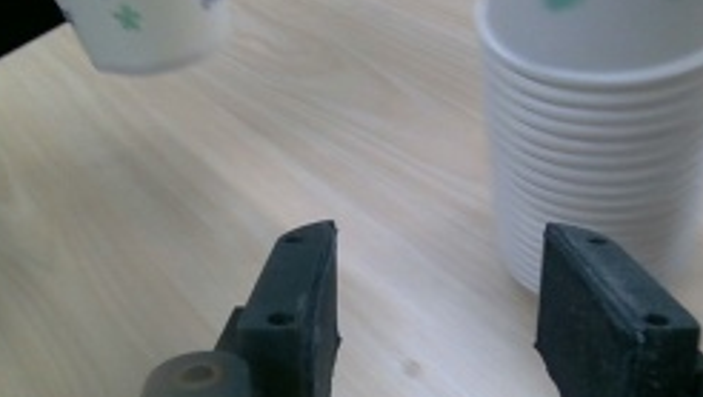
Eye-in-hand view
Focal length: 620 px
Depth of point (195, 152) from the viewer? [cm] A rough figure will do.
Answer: 34 cm
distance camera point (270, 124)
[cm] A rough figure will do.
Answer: 34 cm
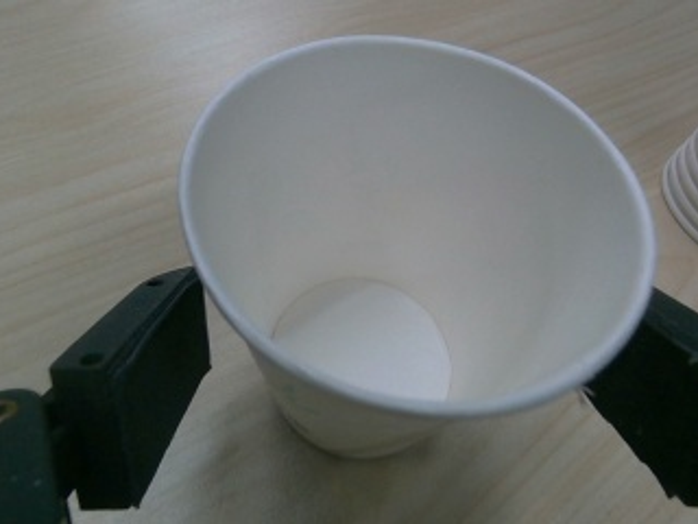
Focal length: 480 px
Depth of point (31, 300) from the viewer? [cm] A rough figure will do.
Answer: 14 cm
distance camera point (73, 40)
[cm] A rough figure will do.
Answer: 21 cm
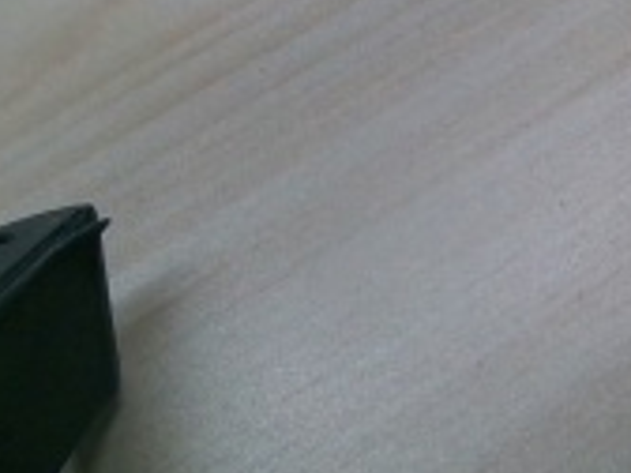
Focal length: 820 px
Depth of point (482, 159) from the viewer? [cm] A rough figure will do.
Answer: 11 cm
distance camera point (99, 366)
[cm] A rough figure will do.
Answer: 9 cm
